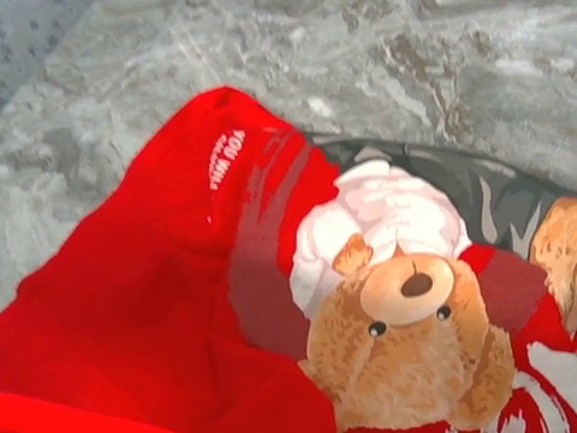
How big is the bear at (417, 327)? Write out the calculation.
Real span ≈ 9.7 cm
Edges: (393, 429), (435, 254)
Span in pixels = √((435 - 393)² + (429 - 254)²) = 180 px
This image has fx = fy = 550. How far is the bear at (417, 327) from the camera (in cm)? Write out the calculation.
Depth = focal length × real span / span in pixels = 550 × 9.7 / 180 = 29.6 cm
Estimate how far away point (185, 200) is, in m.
0.421
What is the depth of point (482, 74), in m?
0.413
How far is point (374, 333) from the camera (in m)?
0.303
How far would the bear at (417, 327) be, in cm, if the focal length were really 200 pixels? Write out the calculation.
Depth = focal length × real span / span in pixels = 200 × 9.7 / 180 = 10.8 cm
